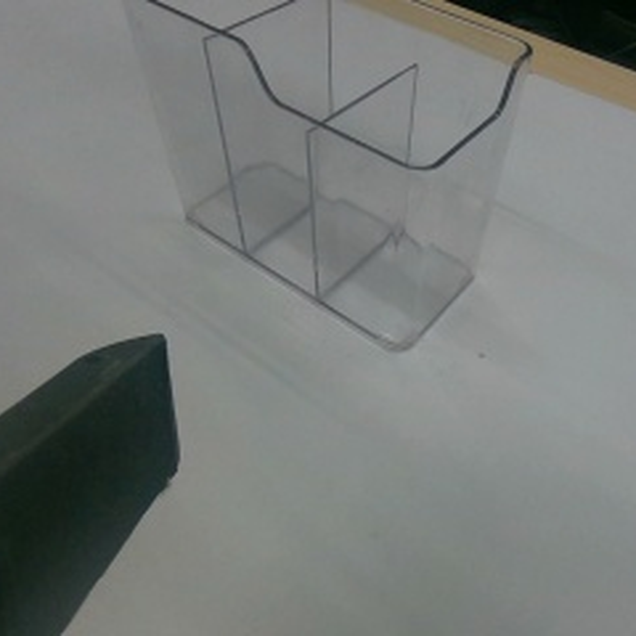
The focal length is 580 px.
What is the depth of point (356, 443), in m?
0.199
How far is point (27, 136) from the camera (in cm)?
29.6
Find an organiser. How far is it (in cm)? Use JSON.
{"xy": [382, 194], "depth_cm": 17.0}
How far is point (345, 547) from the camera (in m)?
0.177
